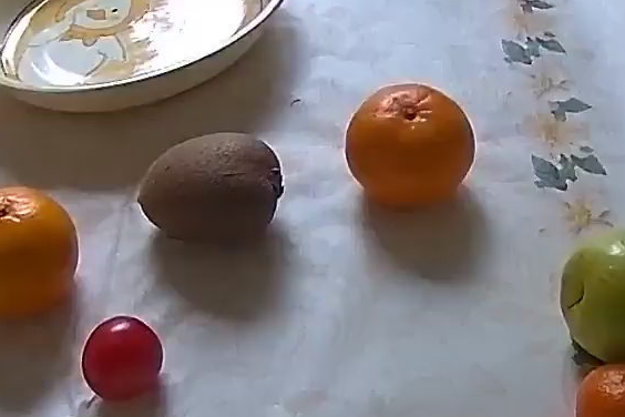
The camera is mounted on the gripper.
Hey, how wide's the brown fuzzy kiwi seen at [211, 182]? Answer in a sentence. Edge to edge, the brown fuzzy kiwi seen at [211, 182] spans 63mm.
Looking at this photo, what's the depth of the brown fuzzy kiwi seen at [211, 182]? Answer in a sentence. From the viewpoint of this photo, the brown fuzzy kiwi seen at [211, 182] is 333mm away.
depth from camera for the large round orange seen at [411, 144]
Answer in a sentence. From the viewpoint of this photo, the large round orange seen at [411, 144] is 343mm away.
